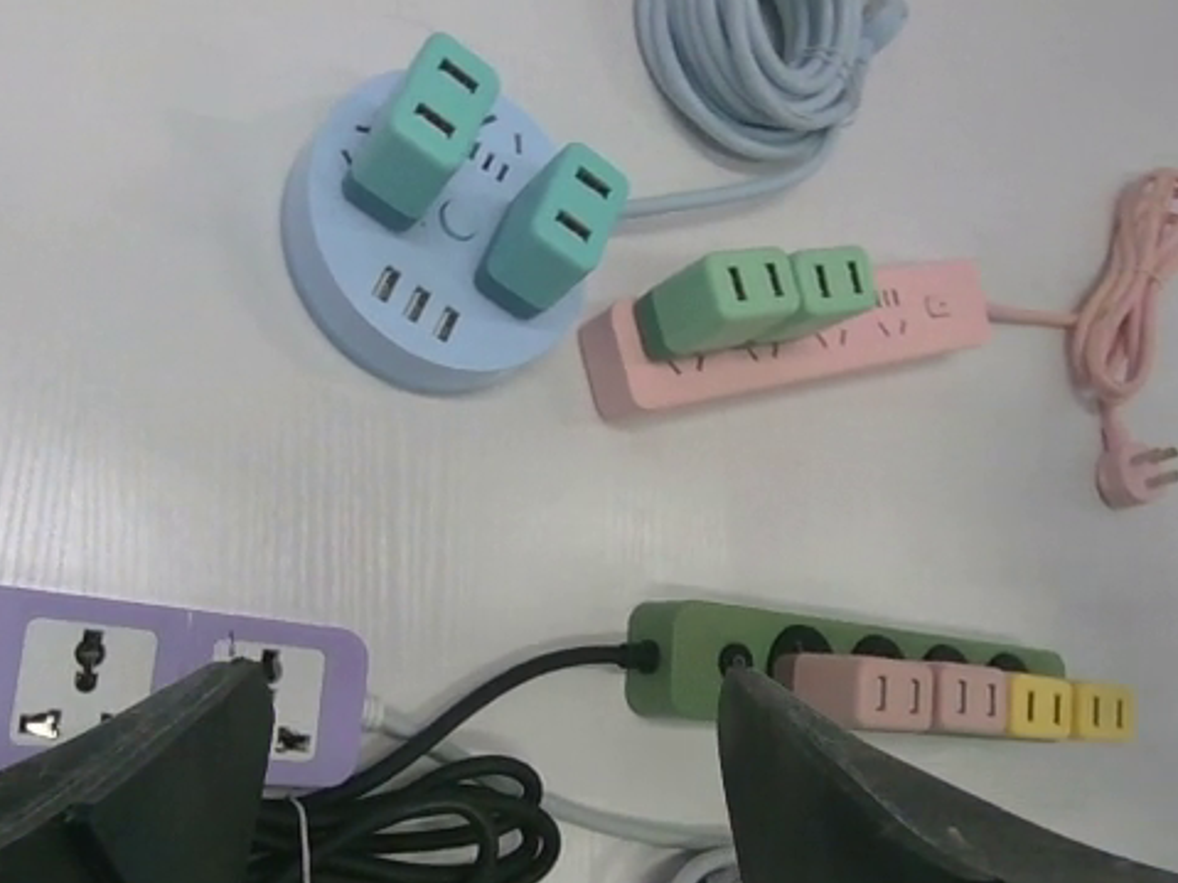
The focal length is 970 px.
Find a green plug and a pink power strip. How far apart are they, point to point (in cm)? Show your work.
Green plug: pixel (731, 296), depth ≈ 33.1 cm
Pink power strip: pixel (933, 313), depth ≈ 45.4 cm
Gap in the image plane ≈ 12.6 cm
Depth gap = 45.4 - 33.1 = 12.3 cm
Distance = √(gap in the image plane² + depth gap²) = √(12.6² + 12.3²) = 17.6 cm
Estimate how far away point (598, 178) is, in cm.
30.5
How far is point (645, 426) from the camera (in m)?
0.398
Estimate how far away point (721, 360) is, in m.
0.387
